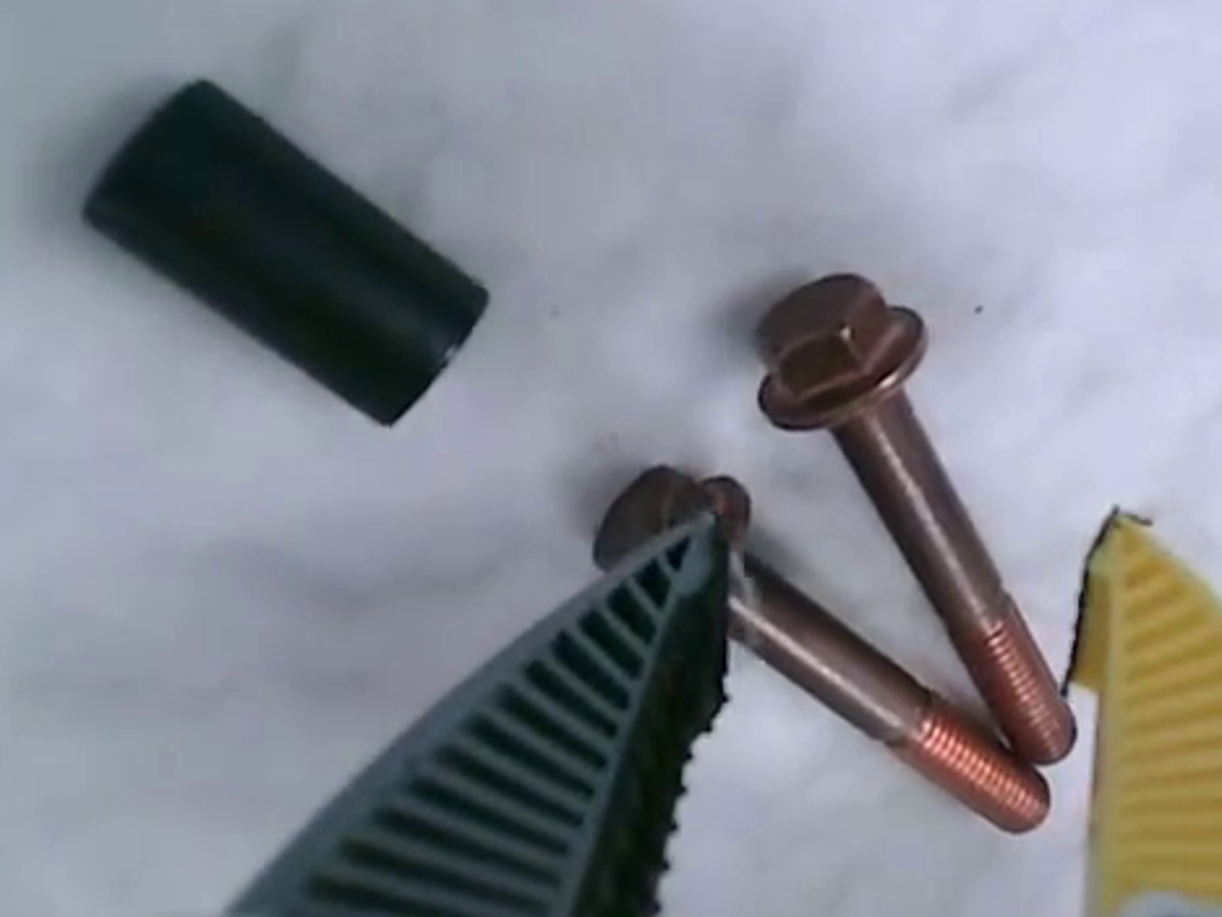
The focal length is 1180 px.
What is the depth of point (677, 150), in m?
0.124
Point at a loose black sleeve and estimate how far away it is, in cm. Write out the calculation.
Pixel: (288, 252)
Edges: (235, 325), (337, 179)
Span in the image = sqrt((337 - 235)**2 + (325 - 179)**2) = 178 px
Physical span ~ 1.7 cm
Distance = focal length * physical span / span in the image = 1180 * 1.7 / 178 = 11.3 cm
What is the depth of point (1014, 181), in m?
0.131
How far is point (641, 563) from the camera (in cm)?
11.3
